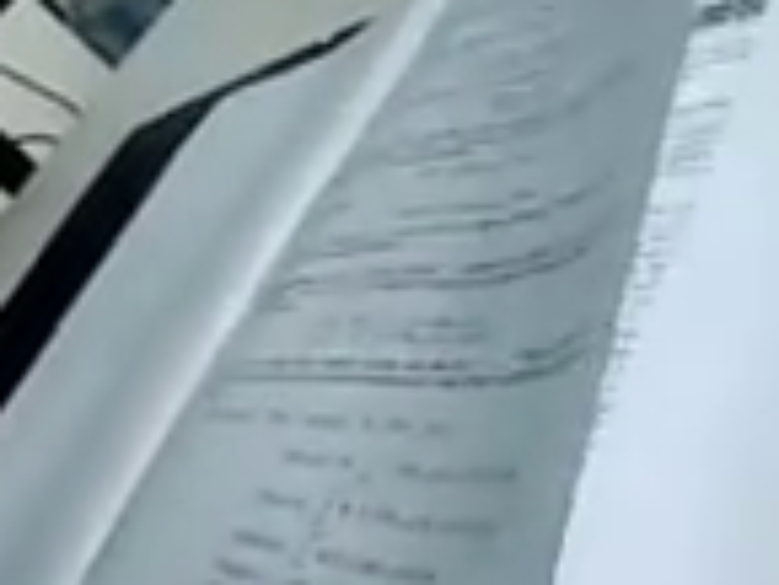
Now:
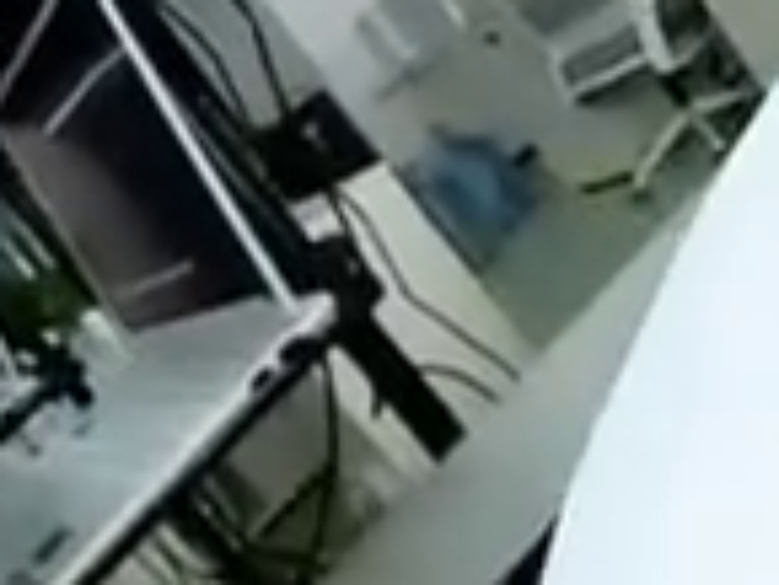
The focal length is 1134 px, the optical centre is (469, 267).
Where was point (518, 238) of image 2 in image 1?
hidden
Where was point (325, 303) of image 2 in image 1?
out of view
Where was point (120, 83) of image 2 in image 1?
out of view
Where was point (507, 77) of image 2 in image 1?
out of view
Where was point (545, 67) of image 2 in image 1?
out of view
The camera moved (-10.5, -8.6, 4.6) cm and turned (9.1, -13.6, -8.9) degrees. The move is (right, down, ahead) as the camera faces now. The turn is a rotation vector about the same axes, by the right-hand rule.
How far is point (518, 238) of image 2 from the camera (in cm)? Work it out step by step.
Match in image 1: hidden, so can't triangulate
Depth: about 402.6 cm
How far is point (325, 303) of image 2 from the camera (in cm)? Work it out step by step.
Match in image 1: out of view, so can't triangulate
Depth: about 64.0 cm
